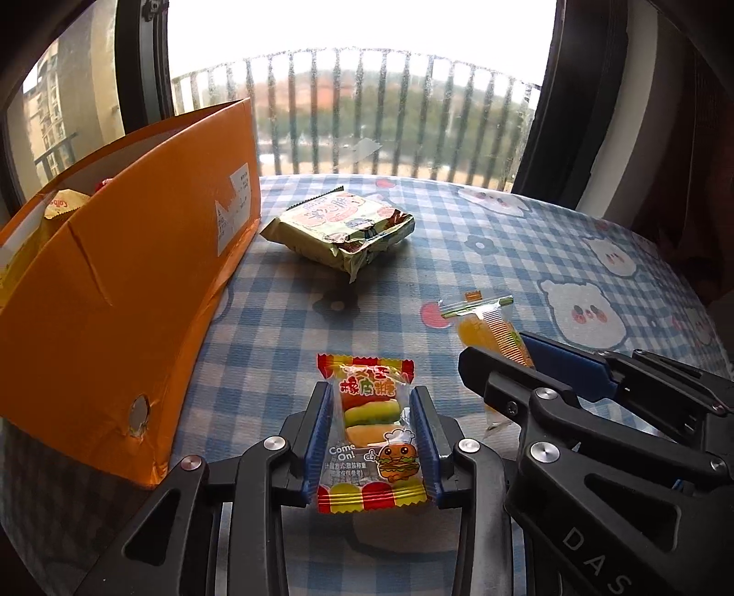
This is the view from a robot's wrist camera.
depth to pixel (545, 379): 8cm
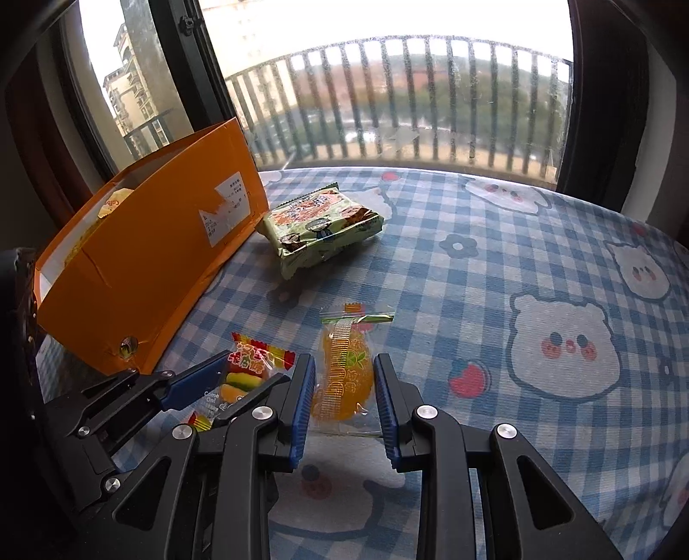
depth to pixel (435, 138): 152cm
